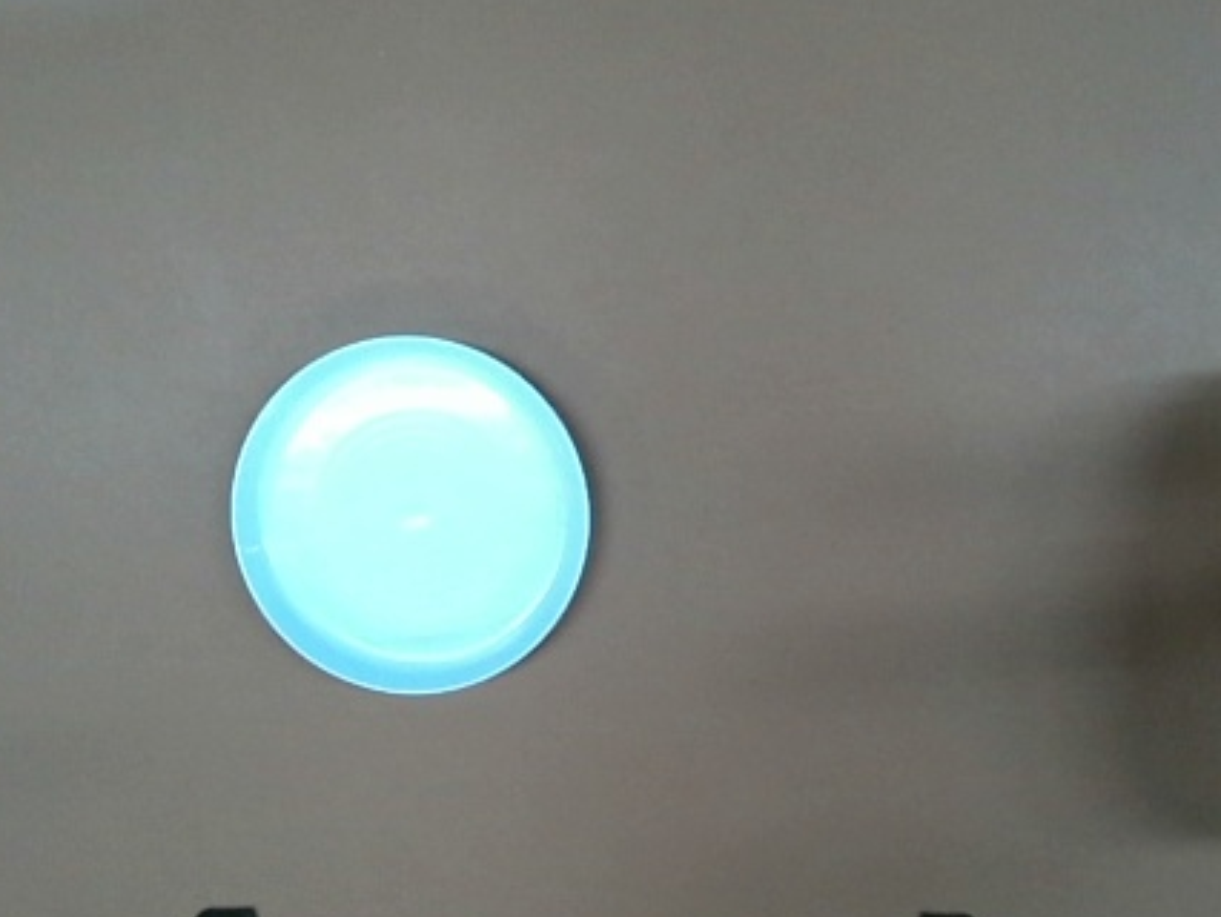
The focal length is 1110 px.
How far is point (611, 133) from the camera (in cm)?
56.7
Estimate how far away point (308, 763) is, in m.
0.609
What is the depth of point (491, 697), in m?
0.604
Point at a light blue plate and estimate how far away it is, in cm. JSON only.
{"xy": [408, 479], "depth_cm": 58.4}
